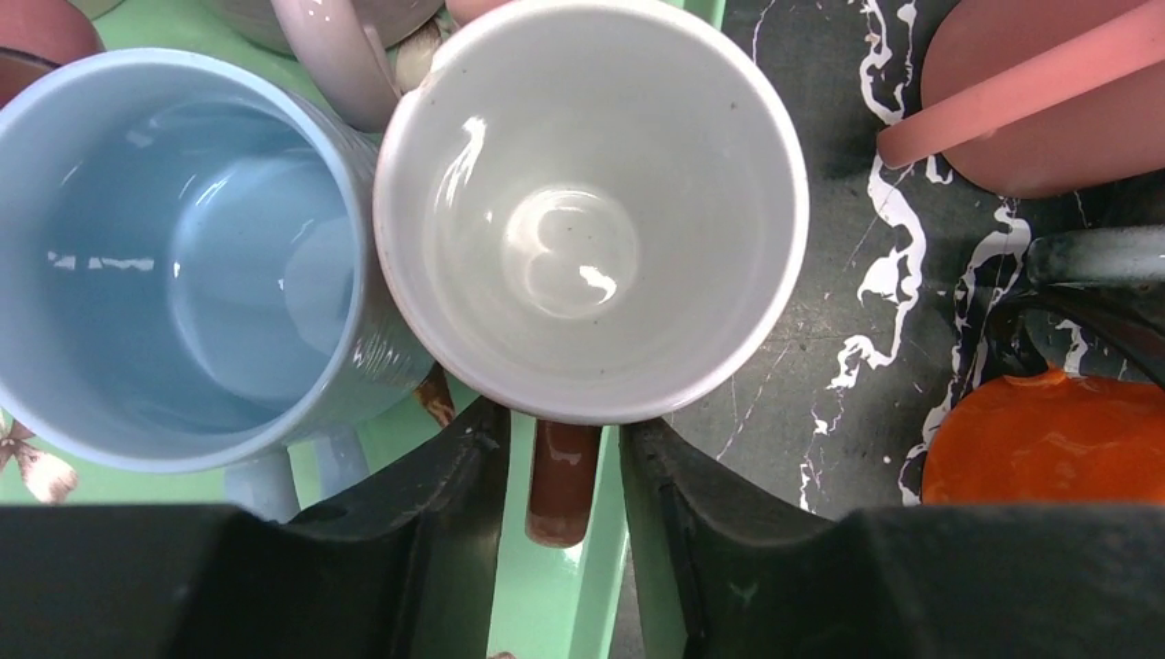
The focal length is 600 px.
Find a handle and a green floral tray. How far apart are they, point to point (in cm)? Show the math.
Handle: pixel (1118, 47), depth: about 13.8 cm
Green floral tray: pixel (555, 597), depth: about 21.6 cm
Offset in the image plane: about 21.2 cm
Depth offset = 21.6 - 13.8 = 7.8 cm
Total distance = sqrt(offset in the image plane^2 + depth offset^2) = sqrt(21.2^2 + 7.8^2) = 22.6 cm
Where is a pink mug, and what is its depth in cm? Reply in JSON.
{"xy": [1077, 65], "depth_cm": 14.3}
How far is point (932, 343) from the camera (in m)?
0.221
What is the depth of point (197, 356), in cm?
20.3
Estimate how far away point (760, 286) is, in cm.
11.2
